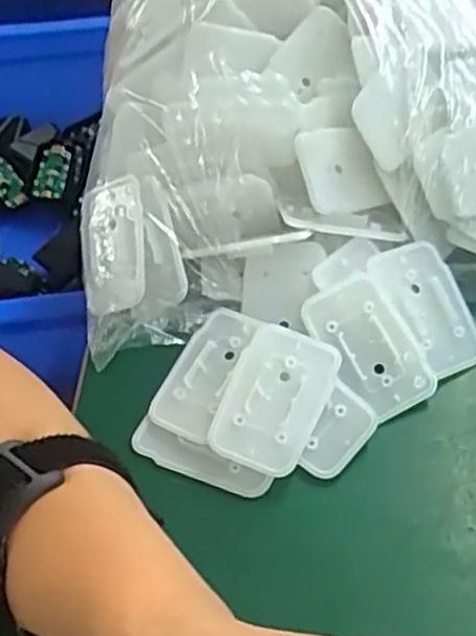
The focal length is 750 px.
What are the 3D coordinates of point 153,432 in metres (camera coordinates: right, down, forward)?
(-0.040, 0.054, 0.352)

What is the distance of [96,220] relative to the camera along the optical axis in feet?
1.301

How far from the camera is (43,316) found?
56.6cm

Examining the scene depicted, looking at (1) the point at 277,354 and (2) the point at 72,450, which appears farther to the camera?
(1) the point at 277,354

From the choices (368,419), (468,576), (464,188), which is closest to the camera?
(468,576)

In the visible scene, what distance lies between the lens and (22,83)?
0.791 metres

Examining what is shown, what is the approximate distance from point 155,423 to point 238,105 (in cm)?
16.2

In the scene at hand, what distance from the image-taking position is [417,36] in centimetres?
38.3

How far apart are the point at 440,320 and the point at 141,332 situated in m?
0.150

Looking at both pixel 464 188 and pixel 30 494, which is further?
pixel 464 188

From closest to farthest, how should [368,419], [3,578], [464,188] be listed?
[3,578]
[368,419]
[464,188]

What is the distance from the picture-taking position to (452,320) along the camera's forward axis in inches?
14.53

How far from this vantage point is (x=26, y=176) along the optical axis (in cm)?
76.7

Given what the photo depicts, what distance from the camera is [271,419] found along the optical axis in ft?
1.103

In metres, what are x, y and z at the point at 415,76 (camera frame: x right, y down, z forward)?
(0.089, -0.120, 0.374)

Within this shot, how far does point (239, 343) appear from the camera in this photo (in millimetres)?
364

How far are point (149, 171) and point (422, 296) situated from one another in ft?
0.499

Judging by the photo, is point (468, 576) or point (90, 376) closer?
point (468, 576)

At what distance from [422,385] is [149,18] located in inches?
9.76

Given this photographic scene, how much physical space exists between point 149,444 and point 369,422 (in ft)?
0.340

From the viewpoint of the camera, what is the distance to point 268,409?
13.35 inches

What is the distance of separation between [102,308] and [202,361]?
0.216 ft

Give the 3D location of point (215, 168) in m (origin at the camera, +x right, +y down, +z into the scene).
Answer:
(-0.011, -0.075, 0.378)
